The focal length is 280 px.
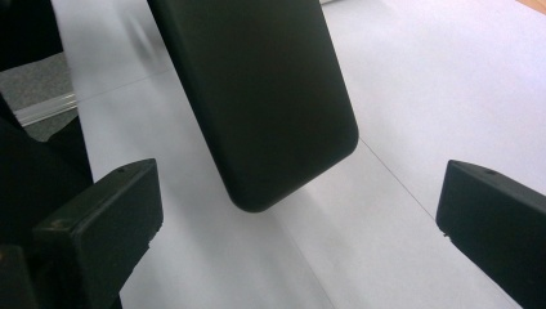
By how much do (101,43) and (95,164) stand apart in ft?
0.53

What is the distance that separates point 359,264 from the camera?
17.8cm

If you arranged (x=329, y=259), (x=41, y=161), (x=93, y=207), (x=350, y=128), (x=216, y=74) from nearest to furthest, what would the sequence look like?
(x=93, y=207), (x=216, y=74), (x=350, y=128), (x=329, y=259), (x=41, y=161)

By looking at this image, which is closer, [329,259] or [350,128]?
[350,128]

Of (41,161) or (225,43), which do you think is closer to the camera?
(225,43)

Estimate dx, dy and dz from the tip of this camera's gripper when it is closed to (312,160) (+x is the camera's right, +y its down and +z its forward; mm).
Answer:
(9, -4, 17)

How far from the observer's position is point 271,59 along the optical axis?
12.0 centimetres

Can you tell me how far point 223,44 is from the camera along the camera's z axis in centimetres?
11.0

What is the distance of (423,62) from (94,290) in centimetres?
32.0

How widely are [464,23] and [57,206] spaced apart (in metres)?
0.44

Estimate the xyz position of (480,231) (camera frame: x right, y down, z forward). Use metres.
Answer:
(0.054, 0.020, 0.072)

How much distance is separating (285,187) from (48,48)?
1543mm

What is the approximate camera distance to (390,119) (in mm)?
243

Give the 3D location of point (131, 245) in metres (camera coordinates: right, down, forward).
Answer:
(-0.036, 0.023, 0.072)

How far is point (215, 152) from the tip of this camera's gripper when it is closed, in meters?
0.03

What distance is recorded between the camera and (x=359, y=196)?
0.20m

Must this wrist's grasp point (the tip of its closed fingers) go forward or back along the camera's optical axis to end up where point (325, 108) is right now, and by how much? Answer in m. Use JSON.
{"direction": "forward", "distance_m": 0.020}

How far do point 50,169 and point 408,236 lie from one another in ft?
0.92

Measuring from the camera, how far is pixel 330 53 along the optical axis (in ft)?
0.44

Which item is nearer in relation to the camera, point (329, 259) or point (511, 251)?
point (511, 251)

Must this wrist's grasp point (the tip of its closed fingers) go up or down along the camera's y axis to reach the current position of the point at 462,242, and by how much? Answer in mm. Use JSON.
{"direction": "down", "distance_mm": 18}

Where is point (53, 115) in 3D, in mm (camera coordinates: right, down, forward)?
(-893, -159, 1132)

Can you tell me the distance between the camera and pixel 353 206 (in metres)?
0.20

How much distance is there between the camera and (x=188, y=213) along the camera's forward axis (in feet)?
0.65

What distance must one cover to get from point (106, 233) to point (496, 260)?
9.3 centimetres

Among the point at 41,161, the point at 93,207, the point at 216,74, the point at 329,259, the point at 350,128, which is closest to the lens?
the point at 93,207

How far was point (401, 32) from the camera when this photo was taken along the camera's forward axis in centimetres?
31.1
